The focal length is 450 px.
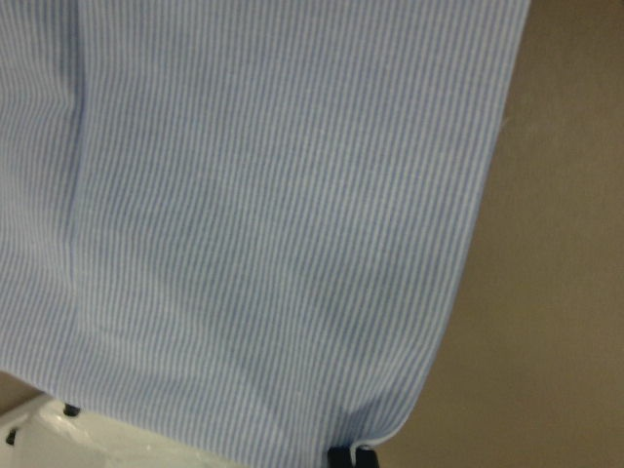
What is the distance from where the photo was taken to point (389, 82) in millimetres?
161

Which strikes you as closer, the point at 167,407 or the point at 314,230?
the point at 314,230

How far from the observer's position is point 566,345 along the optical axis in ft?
0.805

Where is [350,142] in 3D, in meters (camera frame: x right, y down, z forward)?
(0.014, -0.033, 0.166)

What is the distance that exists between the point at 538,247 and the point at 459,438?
0.141 metres

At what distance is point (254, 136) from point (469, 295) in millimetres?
139

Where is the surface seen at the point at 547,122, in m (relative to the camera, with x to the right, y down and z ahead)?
(0.099, -0.047, 0.191)

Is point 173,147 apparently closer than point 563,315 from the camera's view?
Yes

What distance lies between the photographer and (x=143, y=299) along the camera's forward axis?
18.6cm

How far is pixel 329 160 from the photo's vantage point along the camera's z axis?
0.168 meters

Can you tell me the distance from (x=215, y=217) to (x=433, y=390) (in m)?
0.171

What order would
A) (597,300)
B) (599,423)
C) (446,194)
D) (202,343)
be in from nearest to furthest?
(446,194), (202,343), (597,300), (599,423)

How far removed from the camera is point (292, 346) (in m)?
0.181

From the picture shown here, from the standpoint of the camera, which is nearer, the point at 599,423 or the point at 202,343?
the point at 202,343

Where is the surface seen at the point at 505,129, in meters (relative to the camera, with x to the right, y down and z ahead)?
(0.082, -0.044, 0.193)

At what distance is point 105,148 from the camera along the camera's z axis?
0.588 feet

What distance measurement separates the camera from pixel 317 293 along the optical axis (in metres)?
0.175

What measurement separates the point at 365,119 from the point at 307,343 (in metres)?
0.089

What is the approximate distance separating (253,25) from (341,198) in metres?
0.070

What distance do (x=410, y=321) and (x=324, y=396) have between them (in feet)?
0.147

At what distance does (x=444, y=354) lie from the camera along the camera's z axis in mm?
254

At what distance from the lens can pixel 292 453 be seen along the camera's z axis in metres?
0.180

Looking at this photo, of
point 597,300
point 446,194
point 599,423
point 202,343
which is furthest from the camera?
point 599,423
